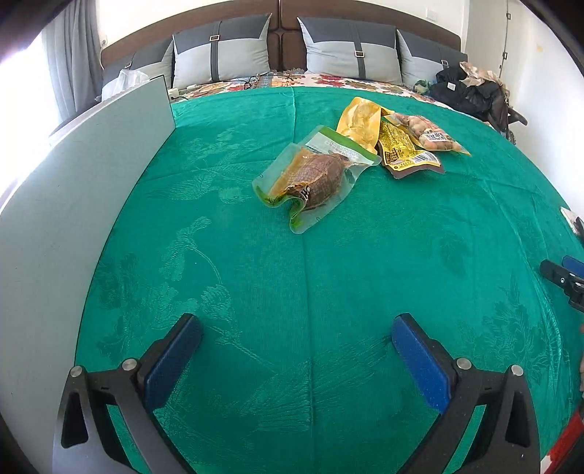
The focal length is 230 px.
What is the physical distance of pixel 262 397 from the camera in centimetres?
9.0

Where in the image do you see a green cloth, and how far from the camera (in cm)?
(292,277), 13.1 cm

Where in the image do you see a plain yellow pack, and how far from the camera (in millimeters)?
(360,122), 228 millimeters

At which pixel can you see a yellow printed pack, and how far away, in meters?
(409, 151), 0.203 meters

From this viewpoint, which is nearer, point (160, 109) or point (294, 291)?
point (294, 291)

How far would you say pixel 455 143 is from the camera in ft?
0.735

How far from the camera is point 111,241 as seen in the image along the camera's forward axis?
0.150m

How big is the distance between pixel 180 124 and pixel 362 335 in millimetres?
399

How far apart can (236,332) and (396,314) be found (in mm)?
89

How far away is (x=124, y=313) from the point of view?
0.369 feet

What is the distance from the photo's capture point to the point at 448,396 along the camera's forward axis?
0.049 meters

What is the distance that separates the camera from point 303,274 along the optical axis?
0.432ft

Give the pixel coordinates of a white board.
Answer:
(91,175)

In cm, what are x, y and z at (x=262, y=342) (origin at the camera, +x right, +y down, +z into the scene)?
(-1.6, 4.7, 10.7)

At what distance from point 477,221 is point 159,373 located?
0.254 m

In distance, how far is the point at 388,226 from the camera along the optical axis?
15.4cm

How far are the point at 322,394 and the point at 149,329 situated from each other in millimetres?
104

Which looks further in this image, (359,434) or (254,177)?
(254,177)

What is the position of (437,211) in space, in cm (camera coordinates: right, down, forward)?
(12.4, -3.4, 16.7)

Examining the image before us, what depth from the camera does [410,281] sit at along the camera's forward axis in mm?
127

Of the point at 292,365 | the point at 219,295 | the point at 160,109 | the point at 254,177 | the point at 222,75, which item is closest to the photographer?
the point at 292,365
